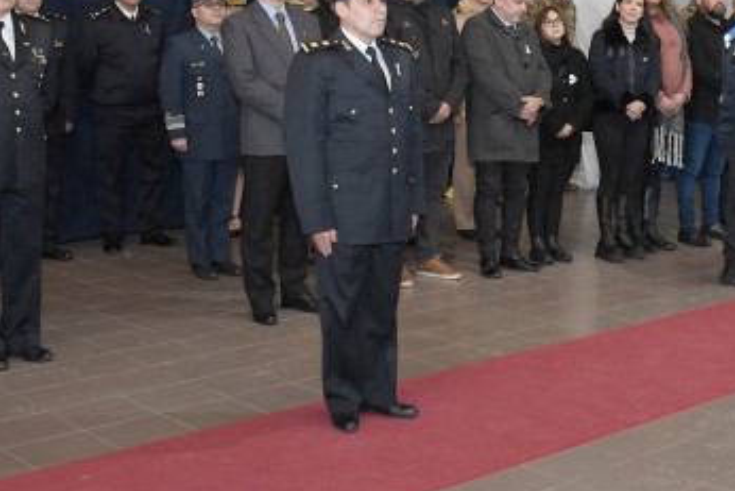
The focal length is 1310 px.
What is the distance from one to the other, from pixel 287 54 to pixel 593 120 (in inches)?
74.8

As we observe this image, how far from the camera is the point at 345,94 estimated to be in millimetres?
4261

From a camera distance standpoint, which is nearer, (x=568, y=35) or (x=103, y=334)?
(x=103, y=334)

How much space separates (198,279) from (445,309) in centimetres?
143

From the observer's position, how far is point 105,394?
4.81m

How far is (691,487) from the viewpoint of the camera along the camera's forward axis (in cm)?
376

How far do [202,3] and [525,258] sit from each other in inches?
86.6

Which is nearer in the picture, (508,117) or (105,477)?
(105,477)

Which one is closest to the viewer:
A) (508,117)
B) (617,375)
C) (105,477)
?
(105,477)

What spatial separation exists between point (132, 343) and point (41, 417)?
3.22ft

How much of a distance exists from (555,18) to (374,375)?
3098mm

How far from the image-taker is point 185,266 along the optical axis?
7.14 meters

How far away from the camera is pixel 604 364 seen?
16.5 ft

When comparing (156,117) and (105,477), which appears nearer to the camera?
(105,477)

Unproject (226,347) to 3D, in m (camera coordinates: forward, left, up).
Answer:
(5.44, 0.57, -0.41)

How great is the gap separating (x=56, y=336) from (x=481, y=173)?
7.46 feet

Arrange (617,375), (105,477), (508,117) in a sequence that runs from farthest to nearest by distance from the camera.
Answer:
(508,117)
(617,375)
(105,477)

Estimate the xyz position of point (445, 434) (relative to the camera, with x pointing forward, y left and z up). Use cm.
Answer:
(427, -25, -61)

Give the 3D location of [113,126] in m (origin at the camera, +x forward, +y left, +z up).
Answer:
(7.42, 1.40, 0.66)

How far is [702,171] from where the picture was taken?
7.79 m

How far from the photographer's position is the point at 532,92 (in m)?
6.56

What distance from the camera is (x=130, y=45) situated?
7.32m

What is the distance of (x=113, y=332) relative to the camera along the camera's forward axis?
570 centimetres
